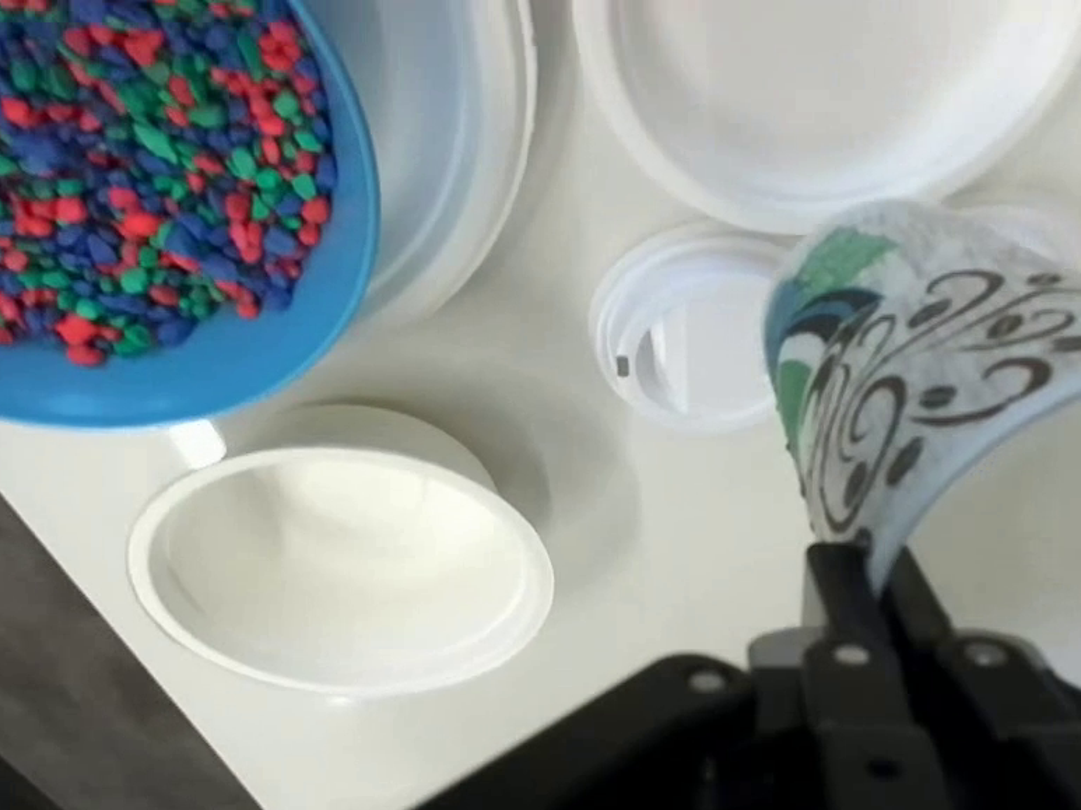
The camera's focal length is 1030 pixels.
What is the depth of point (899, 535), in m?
0.151
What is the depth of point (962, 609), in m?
0.208
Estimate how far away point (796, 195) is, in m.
0.336
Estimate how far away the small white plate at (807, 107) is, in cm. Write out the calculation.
True size ≈ 13.5 cm
Opposite edges: (609, 116), (1038, 116)
Apparent size = 1038 - 609 = 429 px
Distance from the camera = focal length * true size / apparent size = 1030 * 13.5 / 429 = 32.4 cm
